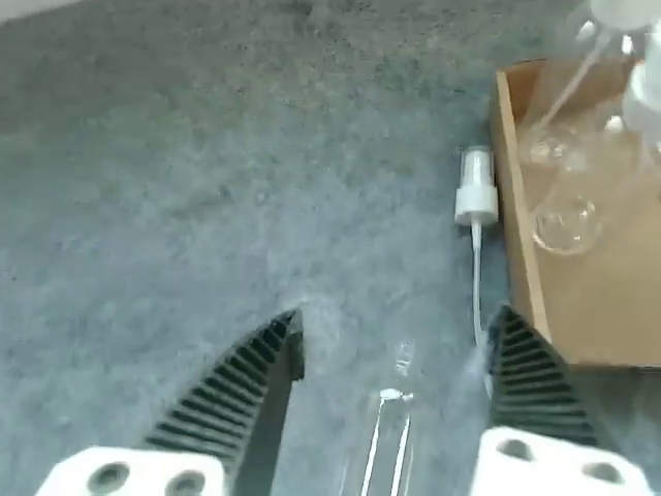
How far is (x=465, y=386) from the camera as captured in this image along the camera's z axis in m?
0.235

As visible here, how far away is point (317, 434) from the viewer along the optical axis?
24.0 cm

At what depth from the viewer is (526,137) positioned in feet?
0.882

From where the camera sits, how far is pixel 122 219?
300 mm

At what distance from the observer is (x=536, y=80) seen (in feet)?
0.800

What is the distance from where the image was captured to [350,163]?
28.6cm

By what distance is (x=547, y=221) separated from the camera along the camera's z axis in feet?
0.829

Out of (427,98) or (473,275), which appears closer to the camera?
(473,275)

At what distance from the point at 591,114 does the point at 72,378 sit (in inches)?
13.20

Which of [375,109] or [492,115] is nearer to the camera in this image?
[492,115]

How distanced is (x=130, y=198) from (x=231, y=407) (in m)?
0.246

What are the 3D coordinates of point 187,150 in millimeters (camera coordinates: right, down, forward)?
(-94, -65, 309)

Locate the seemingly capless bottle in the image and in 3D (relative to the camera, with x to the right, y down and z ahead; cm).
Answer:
(387, 439), at (2.9, 9.5, 23.3)

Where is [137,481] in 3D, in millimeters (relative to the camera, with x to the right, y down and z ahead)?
(-29, 36, 72)

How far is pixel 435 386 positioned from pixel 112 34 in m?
0.341

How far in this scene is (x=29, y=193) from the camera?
319 millimetres

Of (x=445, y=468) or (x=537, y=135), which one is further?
(x=537, y=135)

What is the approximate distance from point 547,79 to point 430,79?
8.4 cm
